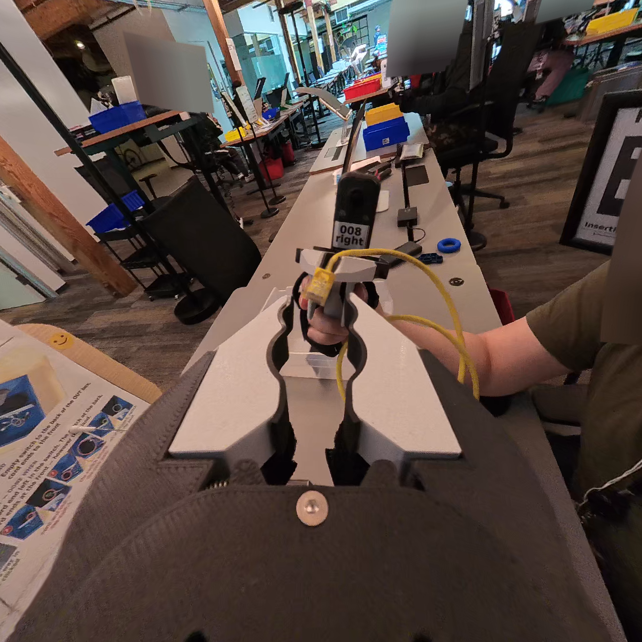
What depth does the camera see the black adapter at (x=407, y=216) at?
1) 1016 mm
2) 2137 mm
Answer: 1
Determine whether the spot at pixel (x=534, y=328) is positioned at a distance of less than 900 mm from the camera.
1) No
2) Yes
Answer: 2
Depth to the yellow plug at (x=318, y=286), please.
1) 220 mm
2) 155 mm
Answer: 2
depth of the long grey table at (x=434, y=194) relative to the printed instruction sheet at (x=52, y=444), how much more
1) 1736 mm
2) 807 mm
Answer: 2
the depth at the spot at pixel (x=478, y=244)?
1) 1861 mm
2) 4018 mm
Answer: 1
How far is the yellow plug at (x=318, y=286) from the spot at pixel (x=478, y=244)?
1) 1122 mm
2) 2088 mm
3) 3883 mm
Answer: 2
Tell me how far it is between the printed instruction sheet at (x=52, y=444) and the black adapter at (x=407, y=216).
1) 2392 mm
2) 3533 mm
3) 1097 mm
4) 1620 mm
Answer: 3
